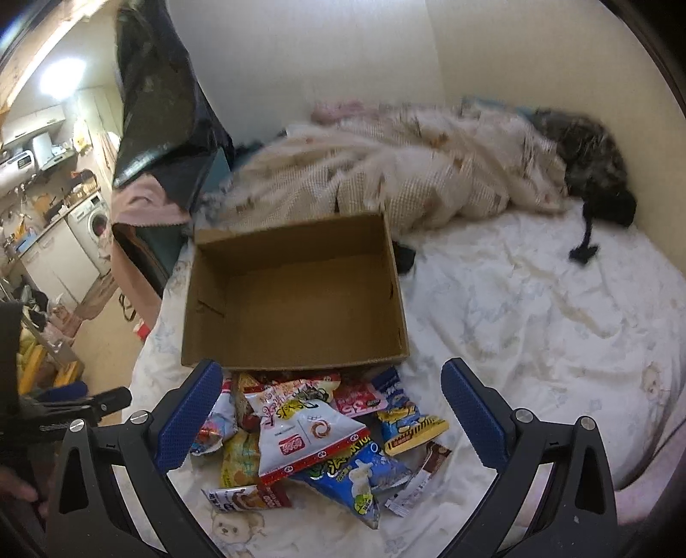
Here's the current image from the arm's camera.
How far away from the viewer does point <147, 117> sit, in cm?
69.6

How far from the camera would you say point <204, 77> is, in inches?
44.8

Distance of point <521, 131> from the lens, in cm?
48.7

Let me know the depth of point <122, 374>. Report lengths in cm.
102.5

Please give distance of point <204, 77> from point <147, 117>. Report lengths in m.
0.793

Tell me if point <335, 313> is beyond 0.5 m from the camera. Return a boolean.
false

